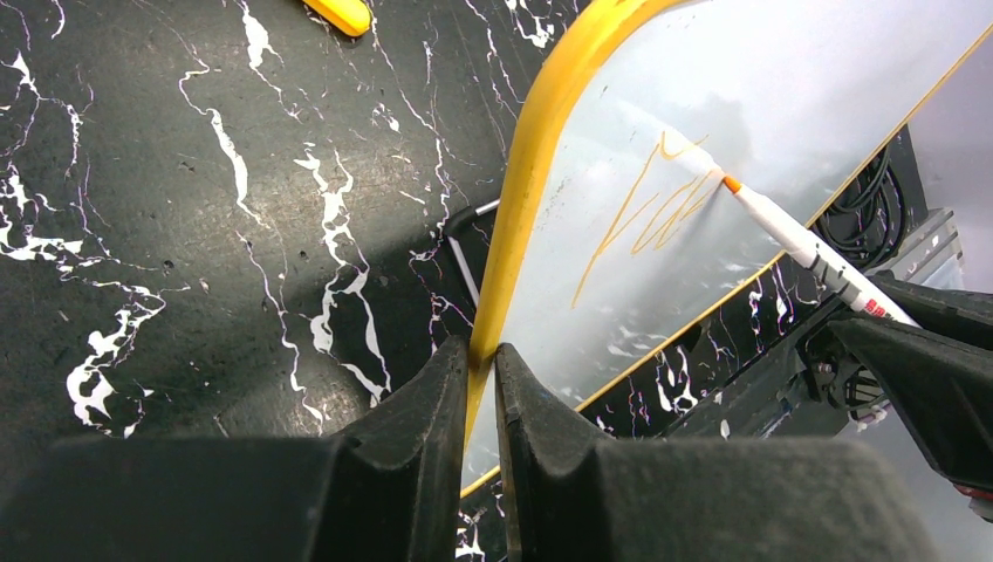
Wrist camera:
How far ahead of the fingertips is the white marker seen at 808,248, measured along the gripper's pointing direction (mm)?
Answer: 35
how much do we shift the wrist sideways to center the fingers on the white marker seen at 808,248
(in mm) Count left as positive.
Answer: -110
Is the whiteboard seen at 787,81 left or right of the gripper, and by how much (mm)? Count left as positive.
Answer: -80
Forward distance along the gripper's axis, fingertips to the whiteboard seen at 787,81 (mm)?
Answer: 41
